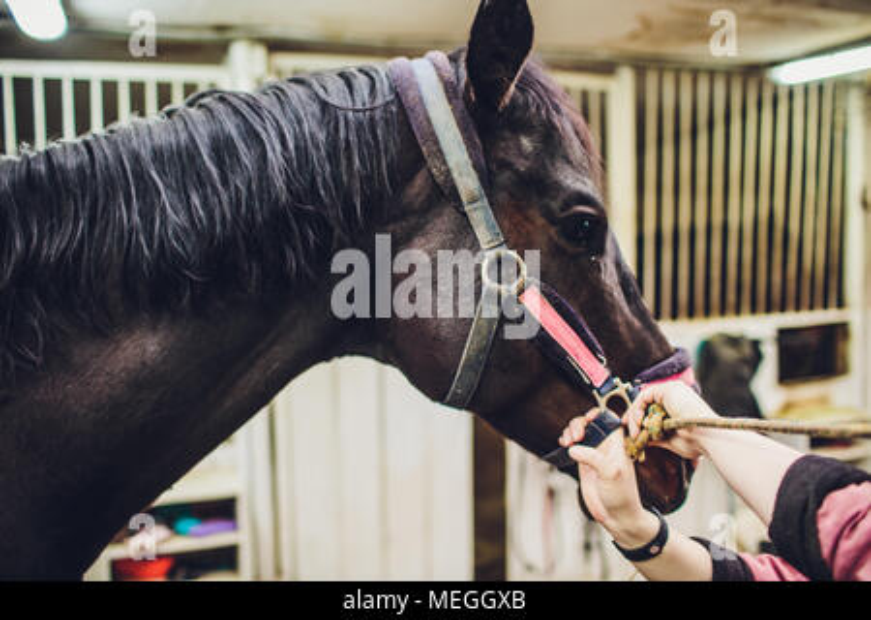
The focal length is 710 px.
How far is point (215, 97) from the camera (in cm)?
90.6
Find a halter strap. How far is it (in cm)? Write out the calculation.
Position in the image: (457, 186)
Edge pixels: (430, 55), (469, 400)
Span in the image = sqrt((469 - 430)^2 + (400 - 55)^2) = 347 px
Real span ≈ 43.9 cm
Depth = focal length * real span / span in the image = 710 * 43.9 / 347 = 89.8 cm
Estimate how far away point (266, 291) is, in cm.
87.3
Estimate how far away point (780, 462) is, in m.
0.776
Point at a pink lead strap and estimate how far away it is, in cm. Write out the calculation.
Position in the image: (566, 336)
Edge pixels: (525, 291), (604, 382)
Span in the image = sqrt((604 - 525)^2 + (382 - 291)^2) = 121 px
Real span ≈ 16.0 cm
Depth = focal length * real span / span in the image = 710 * 16.0 / 121 = 93.9 cm
